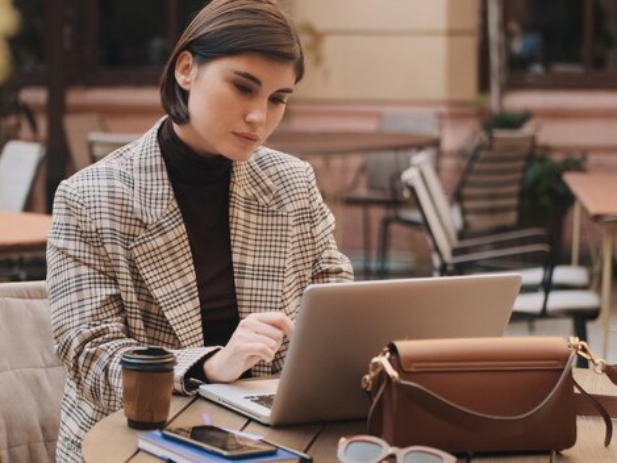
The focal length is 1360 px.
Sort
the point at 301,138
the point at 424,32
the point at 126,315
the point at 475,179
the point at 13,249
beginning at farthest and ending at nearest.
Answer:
the point at 424,32 > the point at 301,138 > the point at 475,179 > the point at 13,249 > the point at 126,315

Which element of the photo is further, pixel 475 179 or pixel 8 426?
pixel 475 179

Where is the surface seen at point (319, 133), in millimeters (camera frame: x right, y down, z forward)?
(63, -587, 8143)

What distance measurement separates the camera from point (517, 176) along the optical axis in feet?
21.6

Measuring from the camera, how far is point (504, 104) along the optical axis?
9.18 meters

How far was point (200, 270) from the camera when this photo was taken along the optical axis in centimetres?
233

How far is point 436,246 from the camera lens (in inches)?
189

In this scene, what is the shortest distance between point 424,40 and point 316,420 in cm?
740

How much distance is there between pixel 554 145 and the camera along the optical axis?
9.02 metres

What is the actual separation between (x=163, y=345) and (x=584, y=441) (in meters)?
0.72

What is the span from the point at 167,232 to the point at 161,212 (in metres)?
0.04

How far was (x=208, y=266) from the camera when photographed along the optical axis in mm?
2347

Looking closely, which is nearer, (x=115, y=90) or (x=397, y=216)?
(x=397, y=216)

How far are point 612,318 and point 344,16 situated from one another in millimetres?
3057

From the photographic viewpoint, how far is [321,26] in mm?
9129

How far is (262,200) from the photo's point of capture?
240cm

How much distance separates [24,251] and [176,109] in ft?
5.41

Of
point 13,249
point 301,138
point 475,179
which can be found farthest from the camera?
point 301,138

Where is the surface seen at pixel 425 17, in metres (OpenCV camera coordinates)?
(0.78, -1.42, 9.05)

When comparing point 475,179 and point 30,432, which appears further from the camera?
point 475,179

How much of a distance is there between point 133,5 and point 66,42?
0.56 m

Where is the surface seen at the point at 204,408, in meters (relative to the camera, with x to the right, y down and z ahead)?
(-0.15, 0.26, 1.96)

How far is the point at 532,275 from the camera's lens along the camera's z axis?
17.2 ft
